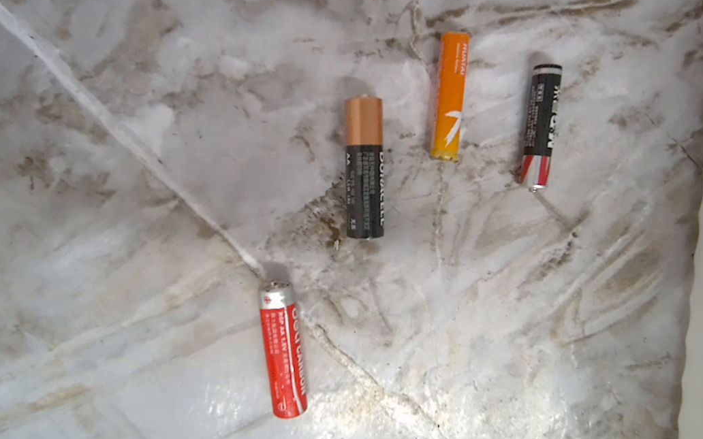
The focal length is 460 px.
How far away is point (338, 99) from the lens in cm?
17.7

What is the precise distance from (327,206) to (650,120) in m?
0.129

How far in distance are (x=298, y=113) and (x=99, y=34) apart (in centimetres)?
8.0

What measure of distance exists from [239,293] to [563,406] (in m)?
0.139

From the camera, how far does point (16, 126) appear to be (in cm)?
17.7

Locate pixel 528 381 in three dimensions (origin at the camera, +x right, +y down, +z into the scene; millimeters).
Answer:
(72, 62, 187)

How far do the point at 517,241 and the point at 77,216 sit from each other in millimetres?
173

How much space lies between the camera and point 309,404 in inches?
7.37

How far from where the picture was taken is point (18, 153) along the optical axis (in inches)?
6.99

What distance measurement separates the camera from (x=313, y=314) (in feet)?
0.604

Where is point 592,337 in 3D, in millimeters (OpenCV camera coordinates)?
(98, 45, 186)

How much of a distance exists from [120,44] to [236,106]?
0.048m

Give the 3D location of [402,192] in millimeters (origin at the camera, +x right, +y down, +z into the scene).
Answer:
(20, -9, 181)

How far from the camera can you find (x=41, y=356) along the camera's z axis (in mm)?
184

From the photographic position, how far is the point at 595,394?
0.188 metres

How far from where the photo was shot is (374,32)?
175 millimetres

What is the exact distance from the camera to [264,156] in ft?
0.587

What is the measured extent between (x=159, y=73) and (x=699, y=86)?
8.17 inches
